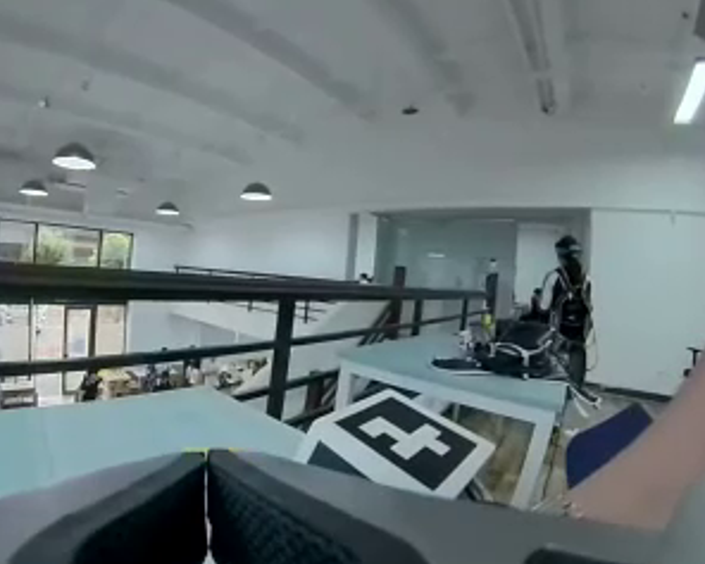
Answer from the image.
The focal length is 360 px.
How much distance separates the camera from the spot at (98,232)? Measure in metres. 4.98 meters
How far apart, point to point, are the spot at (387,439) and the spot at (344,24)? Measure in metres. 4.36 meters
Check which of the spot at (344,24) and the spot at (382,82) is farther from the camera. the spot at (382,82)
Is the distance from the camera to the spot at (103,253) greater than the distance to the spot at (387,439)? yes
